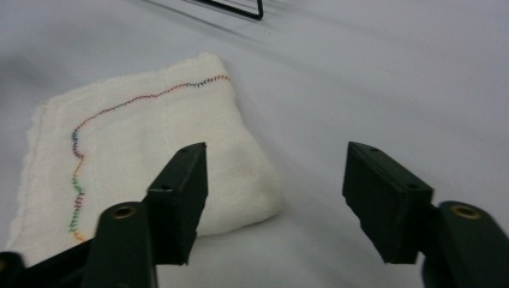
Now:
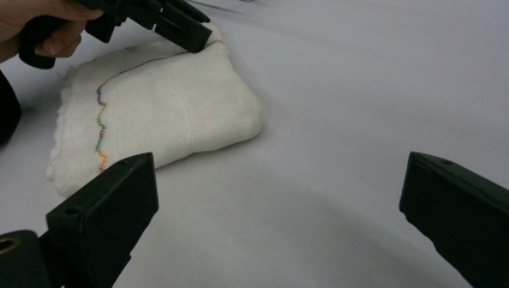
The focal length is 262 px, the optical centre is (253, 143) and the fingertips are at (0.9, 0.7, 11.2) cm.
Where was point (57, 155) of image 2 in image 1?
[18, 234]
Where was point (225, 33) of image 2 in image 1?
[229, 63]
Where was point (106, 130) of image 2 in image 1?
[83, 197]
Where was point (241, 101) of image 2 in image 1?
[258, 175]
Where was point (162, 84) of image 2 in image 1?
[154, 136]
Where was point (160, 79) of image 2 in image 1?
[151, 128]
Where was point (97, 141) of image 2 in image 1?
[72, 213]
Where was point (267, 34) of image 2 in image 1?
[278, 67]
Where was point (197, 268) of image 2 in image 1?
out of view
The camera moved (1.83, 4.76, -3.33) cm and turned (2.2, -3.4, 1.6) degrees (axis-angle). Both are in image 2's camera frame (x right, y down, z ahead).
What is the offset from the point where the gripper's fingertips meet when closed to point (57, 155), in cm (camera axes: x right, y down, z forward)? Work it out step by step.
Match in image 1: (18, 234)
Lens distortion: small
With the camera's turn undone = (18, 234) rotated by (-2.2, 3.4, -1.6) degrees = (44, 247)
Shift in y = 247 - 155 = 92 px
Pixels from centre = 247 - 143 = 104 px
Depth = (focal length * move down - pixels from centre * move ahead) / shift = (262 * 4.76 - 104 * (-3.33)) / 92 = (1247.12 - (-346.32)) / 92 = 1593.44 / 92 = 17.3 cm
Right of the camera: about -13.1 cm
Down from the camera: about 0.8 cm
Offset = (right, down, depth) - fingertips = (-13.1, 0.8, 17.3) - (0.9, 0.7, 11.2) = (-14.0, 0.1, 6.1) cm
If I closed now, would that point be between the fingertips? no
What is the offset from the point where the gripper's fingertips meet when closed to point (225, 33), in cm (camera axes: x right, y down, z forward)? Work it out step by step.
Match in image 1: (229, 63)
Lens distortion: small
With the camera's turn undone = (229, 63) rotated by (-2.2, 3.4, -1.6) degrees = (243, 75)
Shift in y = 75 - 33 = 42 px
Pixels from centre = 75 - 143 = -68 px
Depth = (focal length * move down - pixels from centre * move ahead) / shift = (262 * 4.76 - (-68) * (-3.33)) / 42 = (1247.12 - 226.44) / 42 = 1020.68 / 42 = 24.3 cm
Right of the camera: about -2.7 cm
Down from the camera: about -10.4 cm
Offset = (right, down, depth) - fingertips = (-2.7, -10.4, 24.3) - (0.9, 0.7, 11.2) = (-3.6, -11.1, 13.1) cm
If I closed now, would that point be between the fingertips? no
